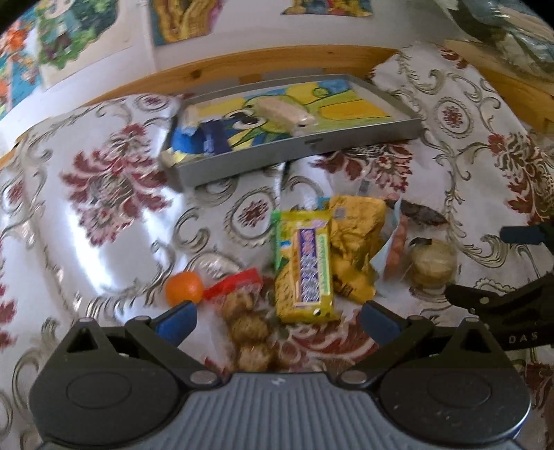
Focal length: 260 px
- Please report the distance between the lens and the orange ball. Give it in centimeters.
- 21.7 cm
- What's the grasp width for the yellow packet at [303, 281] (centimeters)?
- 4.9 cm
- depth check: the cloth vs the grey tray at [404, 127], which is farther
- The grey tray
